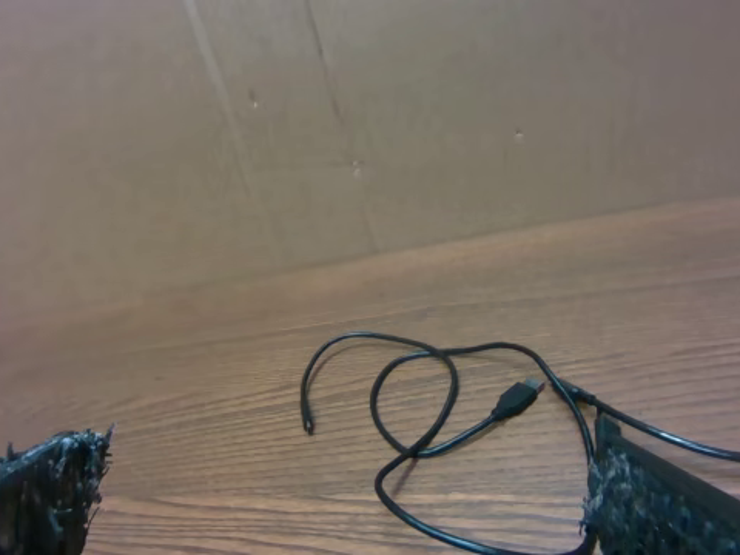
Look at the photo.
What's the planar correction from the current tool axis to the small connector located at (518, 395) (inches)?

You'd move 4.6 inches right and 5.9 inches down.

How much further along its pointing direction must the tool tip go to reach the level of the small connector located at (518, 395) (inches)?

About 8.3 inches.

